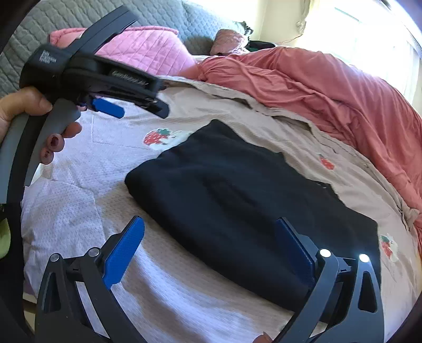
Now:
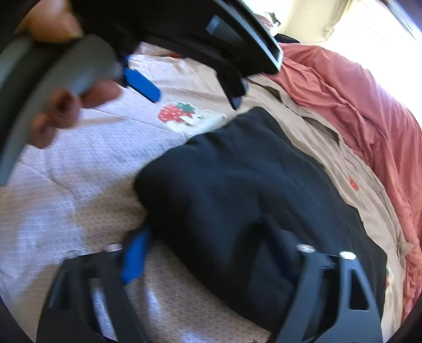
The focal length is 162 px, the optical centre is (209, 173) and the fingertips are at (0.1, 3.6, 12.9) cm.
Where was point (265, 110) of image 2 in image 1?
[219, 121]
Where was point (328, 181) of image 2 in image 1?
[279, 163]
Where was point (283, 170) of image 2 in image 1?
[228, 162]
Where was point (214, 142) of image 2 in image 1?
[174, 151]
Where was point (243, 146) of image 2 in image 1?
[198, 150]
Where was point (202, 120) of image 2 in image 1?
[174, 139]
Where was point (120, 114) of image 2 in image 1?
[117, 144]
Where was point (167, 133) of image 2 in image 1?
[150, 152]
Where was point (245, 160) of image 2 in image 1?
[199, 160]
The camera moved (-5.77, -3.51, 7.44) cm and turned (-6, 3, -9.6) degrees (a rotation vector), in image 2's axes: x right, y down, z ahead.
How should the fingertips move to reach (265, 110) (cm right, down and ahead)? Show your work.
Same point in image 1: (219, 121)
Lens distortion: too large to triangulate
Estimated depth ~ 21.5 cm
Right of the camera ~ 8.2 cm
Down from the camera ~ -9.2 cm
Offset = (right, down, depth) - fingertips = (8.2, -9.2, 21.5) - (0.1, 3.6, 12.9) = (8.1, -12.8, 8.6) cm
Would closing now pinch that exact spot? no
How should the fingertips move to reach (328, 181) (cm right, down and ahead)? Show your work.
Same point in image 1: (279, 163)
Lens distortion: too large to triangulate
Estimated depth ~ 18.0 cm
Right of the camera ~ 16.4 cm
Down from the camera ~ 1.1 cm
Offset = (right, down, depth) - fingertips = (16.4, 1.1, 18.0) - (0.1, 3.6, 12.9) = (16.3, -2.5, 5.1) cm
Would closing now pinch that exact spot? no
